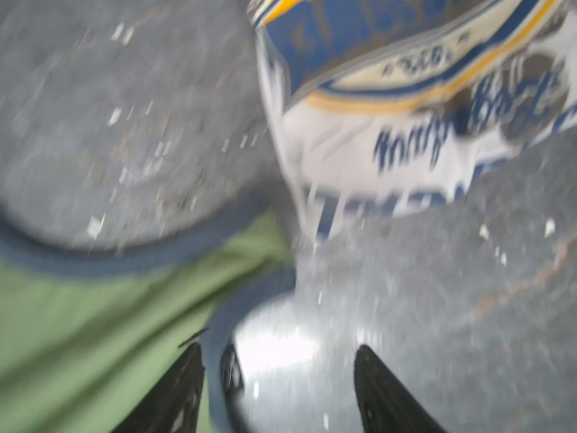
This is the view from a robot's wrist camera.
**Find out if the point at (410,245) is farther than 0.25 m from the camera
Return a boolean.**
False

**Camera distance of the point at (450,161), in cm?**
13.6

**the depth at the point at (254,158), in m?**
0.169

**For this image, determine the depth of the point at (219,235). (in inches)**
6.8

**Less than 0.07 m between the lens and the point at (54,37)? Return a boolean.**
False

